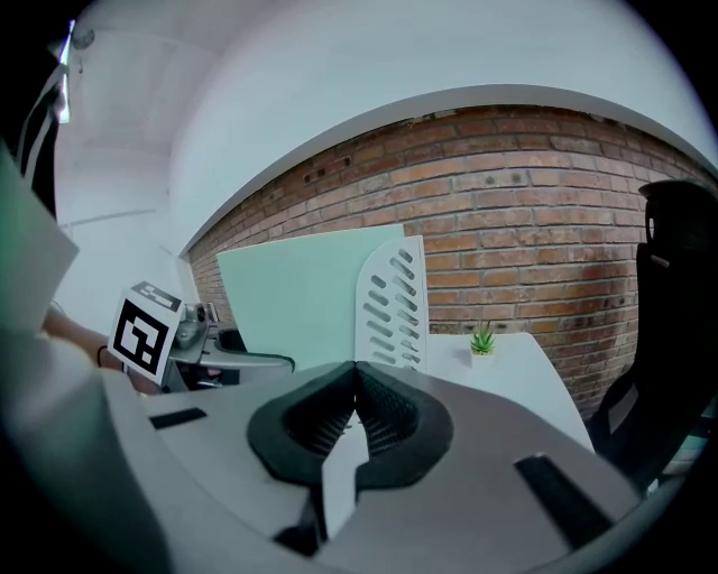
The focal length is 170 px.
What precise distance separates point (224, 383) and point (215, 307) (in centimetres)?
197.9

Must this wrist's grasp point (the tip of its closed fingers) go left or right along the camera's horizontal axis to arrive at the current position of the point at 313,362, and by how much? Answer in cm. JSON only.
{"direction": "left", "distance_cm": 4.3}

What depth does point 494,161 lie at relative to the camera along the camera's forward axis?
348 mm

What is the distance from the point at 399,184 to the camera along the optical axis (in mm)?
490

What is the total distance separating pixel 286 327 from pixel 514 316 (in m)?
0.641

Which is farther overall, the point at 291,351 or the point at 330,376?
the point at 291,351

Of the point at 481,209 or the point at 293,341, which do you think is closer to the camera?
the point at 293,341

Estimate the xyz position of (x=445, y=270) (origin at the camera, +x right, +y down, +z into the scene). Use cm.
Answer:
(27.7, -3.5, 50.0)

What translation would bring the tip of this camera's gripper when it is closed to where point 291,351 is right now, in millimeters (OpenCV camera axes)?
(-67, 24, 65)

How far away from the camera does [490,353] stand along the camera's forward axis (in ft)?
0.967

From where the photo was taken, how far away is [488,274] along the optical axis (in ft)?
1.454

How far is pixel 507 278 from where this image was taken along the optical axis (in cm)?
41.8

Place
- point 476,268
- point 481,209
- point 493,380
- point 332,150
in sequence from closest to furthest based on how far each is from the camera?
point 493,380 → point 481,209 → point 476,268 → point 332,150

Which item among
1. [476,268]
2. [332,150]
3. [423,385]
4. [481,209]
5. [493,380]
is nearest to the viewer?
[423,385]

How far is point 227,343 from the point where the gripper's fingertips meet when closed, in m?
0.163

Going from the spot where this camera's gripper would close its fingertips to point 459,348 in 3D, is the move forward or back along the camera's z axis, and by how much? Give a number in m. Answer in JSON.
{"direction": "forward", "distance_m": 0.299}

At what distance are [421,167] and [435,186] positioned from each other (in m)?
0.076

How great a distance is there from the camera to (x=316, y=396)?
7.0cm

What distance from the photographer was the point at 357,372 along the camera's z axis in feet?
0.316

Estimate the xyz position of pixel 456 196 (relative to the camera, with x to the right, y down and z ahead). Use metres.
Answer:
(0.289, -0.252, 0.430)

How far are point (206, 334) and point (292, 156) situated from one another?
2.053 feet

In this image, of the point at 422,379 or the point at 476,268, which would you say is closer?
the point at 422,379

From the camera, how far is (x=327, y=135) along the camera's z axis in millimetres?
426

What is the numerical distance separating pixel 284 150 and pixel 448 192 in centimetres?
56.4

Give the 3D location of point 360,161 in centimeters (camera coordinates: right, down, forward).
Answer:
(0.8, -41.9, 52.0)

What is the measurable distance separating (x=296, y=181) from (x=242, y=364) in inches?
29.54

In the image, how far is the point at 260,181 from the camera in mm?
626
